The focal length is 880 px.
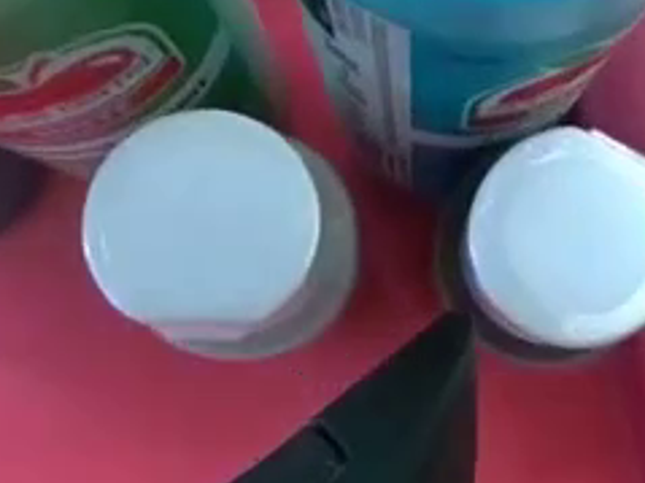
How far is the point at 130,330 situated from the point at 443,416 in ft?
0.45

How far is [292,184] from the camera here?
105 mm

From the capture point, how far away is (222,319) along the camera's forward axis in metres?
0.10

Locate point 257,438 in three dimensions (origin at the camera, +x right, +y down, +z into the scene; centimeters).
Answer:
(-1.3, 4.3, 20.0)

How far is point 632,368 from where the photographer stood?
188mm

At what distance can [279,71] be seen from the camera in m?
0.19

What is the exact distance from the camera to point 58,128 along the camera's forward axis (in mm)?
123

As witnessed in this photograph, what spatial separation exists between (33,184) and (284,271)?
0.12 meters

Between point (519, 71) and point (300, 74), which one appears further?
point (300, 74)

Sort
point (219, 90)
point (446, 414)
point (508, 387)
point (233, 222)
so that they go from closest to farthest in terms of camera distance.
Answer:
point (446, 414), point (233, 222), point (219, 90), point (508, 387)

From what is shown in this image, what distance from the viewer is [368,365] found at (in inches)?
7.81

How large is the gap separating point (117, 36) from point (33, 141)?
0.098ft

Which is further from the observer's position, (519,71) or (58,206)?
(58,206)

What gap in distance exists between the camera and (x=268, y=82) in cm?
17.1

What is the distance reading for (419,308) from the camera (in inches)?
7.78

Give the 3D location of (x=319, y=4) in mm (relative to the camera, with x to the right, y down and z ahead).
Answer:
(0, -25, 95)

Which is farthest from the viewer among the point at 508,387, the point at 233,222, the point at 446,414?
the point at 508,387

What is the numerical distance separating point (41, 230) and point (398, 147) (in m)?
0.10

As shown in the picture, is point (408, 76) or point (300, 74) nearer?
point (408, 76)

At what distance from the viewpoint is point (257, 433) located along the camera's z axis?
200mm

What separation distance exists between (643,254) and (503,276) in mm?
17

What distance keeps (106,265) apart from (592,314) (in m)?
0.06

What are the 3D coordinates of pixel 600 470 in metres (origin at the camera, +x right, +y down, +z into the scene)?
(0.062, 0.052, 0.190)
